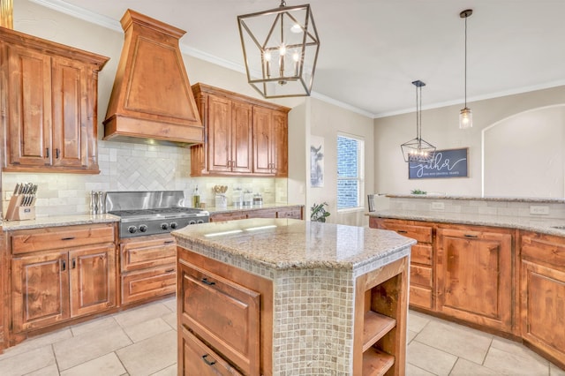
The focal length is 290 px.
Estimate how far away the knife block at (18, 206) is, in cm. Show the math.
Edges: (7, 208), (35, 208)
Actual size ≈ 24.4 cm
Apparent size = 35 - 7 = 28 px
Depth = focal length · actual size / apparent size = 290 · 24.4 / 28 = 252.7 cm
